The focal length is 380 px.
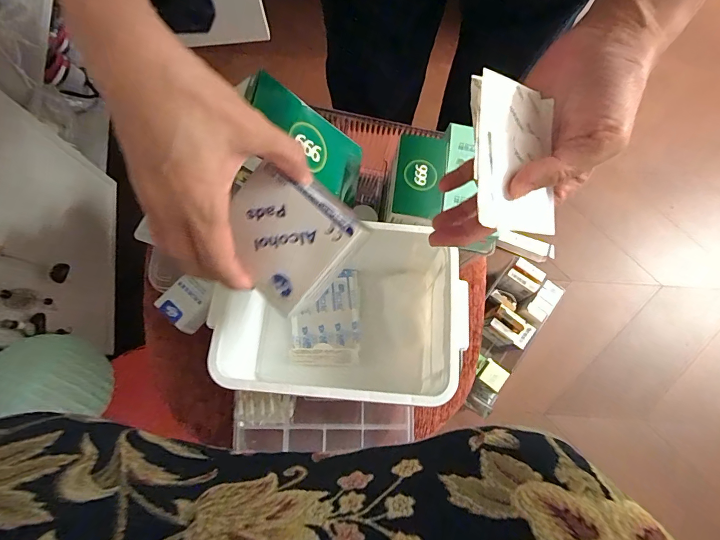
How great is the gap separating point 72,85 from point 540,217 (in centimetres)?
106.9

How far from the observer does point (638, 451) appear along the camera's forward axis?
93.3 cm

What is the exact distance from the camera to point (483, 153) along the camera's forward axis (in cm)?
22.9

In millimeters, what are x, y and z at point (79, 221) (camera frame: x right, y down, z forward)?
(-550, -95, 751)

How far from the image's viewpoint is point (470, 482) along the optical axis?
0.236 meters

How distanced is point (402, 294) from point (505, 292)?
537 mm

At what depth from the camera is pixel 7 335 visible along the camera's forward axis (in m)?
0.536

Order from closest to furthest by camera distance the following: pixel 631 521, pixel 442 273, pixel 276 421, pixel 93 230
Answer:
pixel 631 521 < pixel 442 273 < pixel 276 421 < pixel 93 230

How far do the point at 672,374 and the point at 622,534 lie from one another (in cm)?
105.4

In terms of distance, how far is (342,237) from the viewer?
249 millimetres

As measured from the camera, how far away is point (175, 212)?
0.215 metres

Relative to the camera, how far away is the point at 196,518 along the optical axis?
0.736ft

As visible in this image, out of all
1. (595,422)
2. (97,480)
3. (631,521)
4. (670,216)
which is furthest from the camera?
(670,216)

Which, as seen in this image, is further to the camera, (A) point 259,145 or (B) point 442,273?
(B) point 442,273

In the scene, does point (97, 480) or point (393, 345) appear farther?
point (393, 345)

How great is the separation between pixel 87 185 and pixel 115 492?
776 mm

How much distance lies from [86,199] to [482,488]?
0.896 meters

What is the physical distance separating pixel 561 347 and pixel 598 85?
0.935 meters

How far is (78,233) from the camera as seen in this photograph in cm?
73.9

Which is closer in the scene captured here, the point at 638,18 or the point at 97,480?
the point at 638,18

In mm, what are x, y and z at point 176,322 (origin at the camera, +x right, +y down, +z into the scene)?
(-208, 59, 434)

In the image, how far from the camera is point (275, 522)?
0.224 m

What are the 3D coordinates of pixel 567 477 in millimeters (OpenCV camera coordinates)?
(120, 120, 222)
